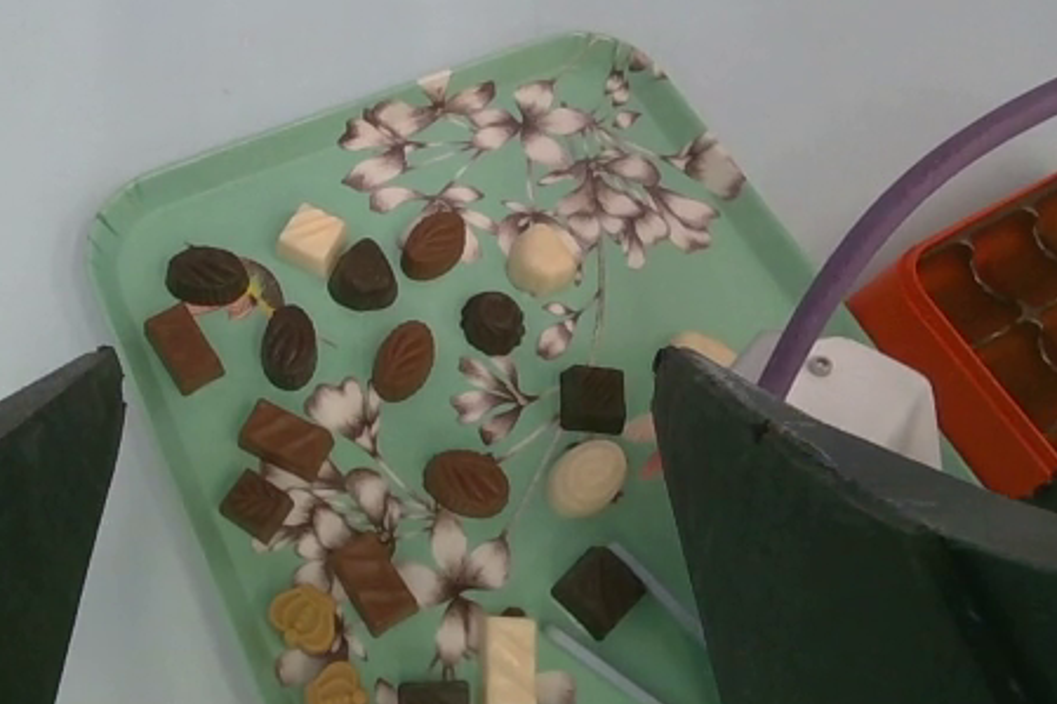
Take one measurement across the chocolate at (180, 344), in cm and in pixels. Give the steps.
Actual span: about 3.5 cm
Opposite edges: (161, 313), (204, 383)
Apparent span = sqrt((204 - 161)^2 + (383 - 313)^2) = 82 px
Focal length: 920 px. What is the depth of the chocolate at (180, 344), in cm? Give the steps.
Depth = focal length * actual span / apparent span = 920 * 3.5 / 82 = 39.3 cm
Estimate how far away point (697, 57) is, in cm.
51.9
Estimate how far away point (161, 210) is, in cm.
42.9
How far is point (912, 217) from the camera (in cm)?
47.7
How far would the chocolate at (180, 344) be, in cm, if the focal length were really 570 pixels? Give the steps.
Depth = focal length * actual span / apparent span = 570 * 3.5 / 82 = 24.3 cm
